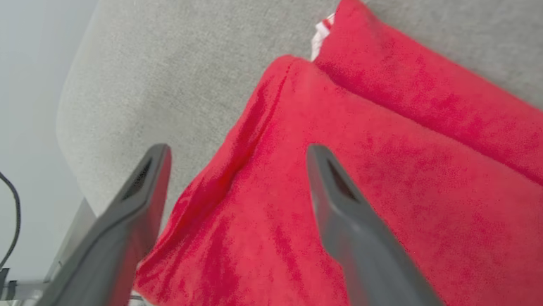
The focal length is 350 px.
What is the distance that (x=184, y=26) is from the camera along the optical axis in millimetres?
280

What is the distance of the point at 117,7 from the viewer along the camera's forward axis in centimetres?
37.3

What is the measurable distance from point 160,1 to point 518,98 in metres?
0.295

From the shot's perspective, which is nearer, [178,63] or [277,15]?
[277,15]

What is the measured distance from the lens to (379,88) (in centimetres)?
17.1

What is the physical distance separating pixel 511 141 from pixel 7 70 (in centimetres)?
74.4

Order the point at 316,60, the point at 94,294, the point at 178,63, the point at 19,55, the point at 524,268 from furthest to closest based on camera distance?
1. the point at 19,55
2. the point at 178,63
3. the point at 316,60
4. the point at 524,268
5. the point at 94,294

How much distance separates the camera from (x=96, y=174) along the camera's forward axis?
31.5cm

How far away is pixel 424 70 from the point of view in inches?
6.26

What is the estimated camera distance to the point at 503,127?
0.457 ft

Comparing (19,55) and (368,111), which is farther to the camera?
(19,55)

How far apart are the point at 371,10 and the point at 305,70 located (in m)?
0.046

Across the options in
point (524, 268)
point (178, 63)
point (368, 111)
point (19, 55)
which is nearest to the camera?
point (524, 268)

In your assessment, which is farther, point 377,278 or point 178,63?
point 178,63

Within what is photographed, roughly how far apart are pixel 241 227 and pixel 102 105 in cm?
22.6

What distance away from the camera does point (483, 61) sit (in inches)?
5.90

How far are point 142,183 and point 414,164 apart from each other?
0.114 metres

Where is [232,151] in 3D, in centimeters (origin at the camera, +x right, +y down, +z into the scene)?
(-2.3, -0.1, 20.4)

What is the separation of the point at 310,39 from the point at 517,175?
4.79 inches

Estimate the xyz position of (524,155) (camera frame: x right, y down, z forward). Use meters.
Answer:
(0.093, 0.001, 0.135)

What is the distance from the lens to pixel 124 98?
0.311 m

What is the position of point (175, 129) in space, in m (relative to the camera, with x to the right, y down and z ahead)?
(-0.074, -0.018, 0.258)

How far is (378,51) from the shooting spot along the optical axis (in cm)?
17.1
